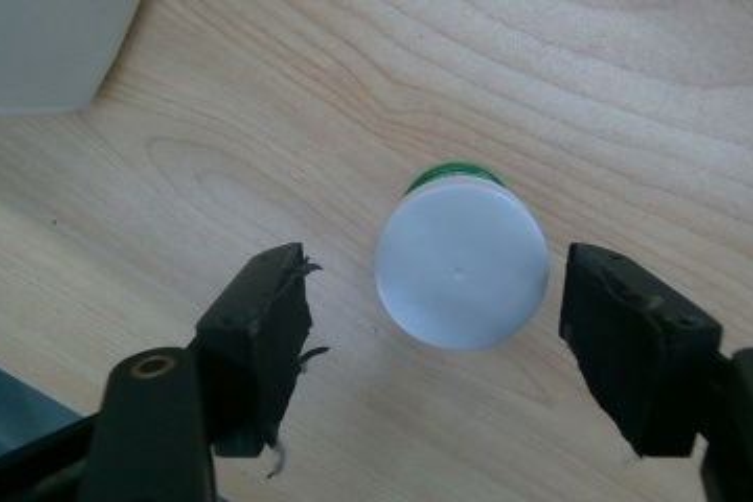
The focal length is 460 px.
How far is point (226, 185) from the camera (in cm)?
16.1
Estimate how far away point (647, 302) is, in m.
0.072
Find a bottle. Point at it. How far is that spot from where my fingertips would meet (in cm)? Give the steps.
Where the fingertips would meet: pixel (434, 277), depth: about 11.2 cm
Bottle: pixel (461, 262), depth: about 10.4 cm
Ahead = object depth - fingertip depth = 10.4 - 11.2 = -0.8 cm
Right of the fingertips: about 0.5 cm
Down from the fingertips: about -0.4 cm
Distance = sqrt(ahead^2 + right^2 + down^2) = sqrt((-0.8)^2 + 0.5^2 + (-0.4)^2) = 1.0 cm
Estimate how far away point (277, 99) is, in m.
0.150
